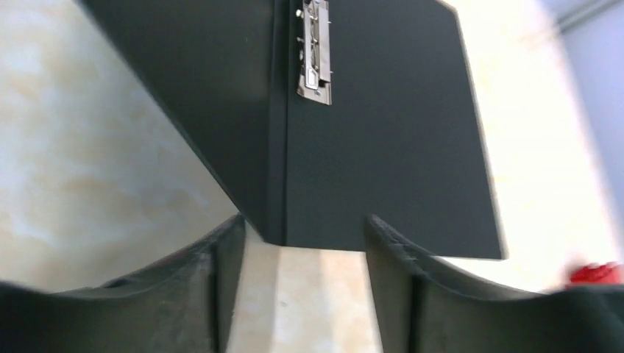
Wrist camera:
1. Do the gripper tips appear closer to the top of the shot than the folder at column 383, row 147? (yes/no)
No.
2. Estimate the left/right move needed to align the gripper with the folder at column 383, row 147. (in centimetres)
right: 6
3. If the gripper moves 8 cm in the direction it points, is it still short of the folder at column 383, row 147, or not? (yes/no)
Yes.
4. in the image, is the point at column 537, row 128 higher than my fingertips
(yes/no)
Yes.
